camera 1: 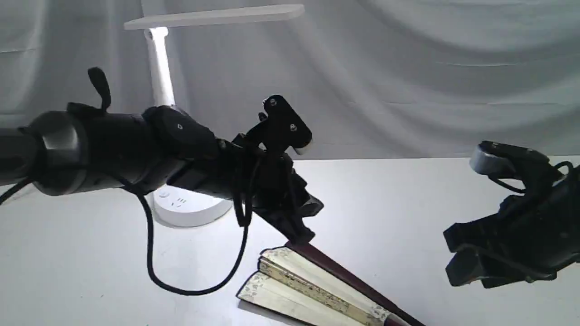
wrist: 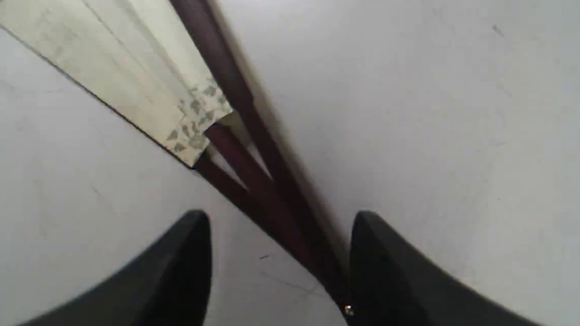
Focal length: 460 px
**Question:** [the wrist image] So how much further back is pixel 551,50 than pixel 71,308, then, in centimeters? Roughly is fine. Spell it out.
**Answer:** Fourteen centimetres

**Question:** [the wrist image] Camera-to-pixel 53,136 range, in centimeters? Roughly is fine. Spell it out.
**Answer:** Twenty-nine centimetres

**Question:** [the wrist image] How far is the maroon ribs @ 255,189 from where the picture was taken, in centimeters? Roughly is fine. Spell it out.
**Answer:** Twenty-five centimetres

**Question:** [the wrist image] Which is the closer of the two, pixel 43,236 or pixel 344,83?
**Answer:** Pixel 344,83

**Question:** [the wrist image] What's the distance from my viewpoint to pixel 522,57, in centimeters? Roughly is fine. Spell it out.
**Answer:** Twenty-one centimetres

